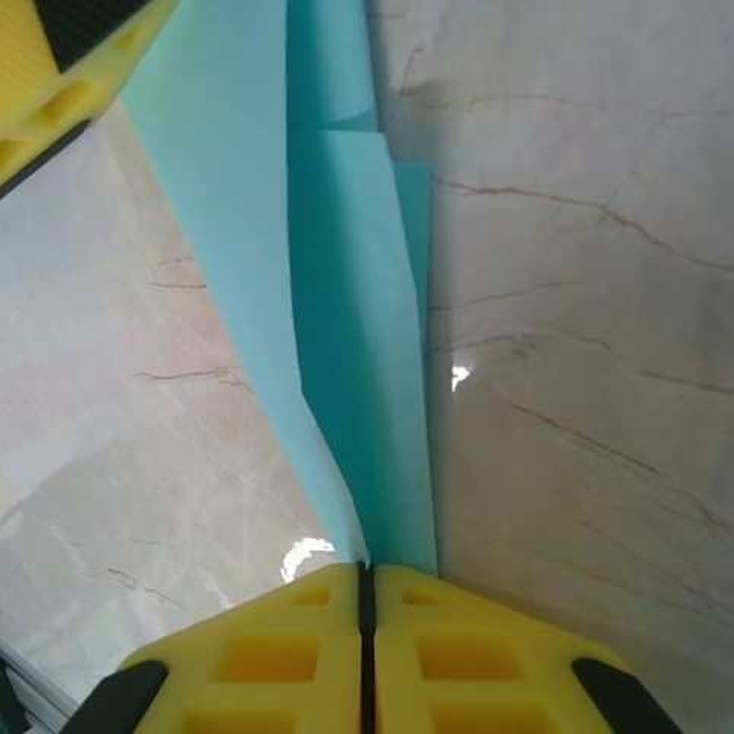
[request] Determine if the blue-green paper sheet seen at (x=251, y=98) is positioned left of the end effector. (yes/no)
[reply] Yes.
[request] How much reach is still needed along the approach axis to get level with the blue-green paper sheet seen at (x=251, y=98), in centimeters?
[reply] 1.3 cm.
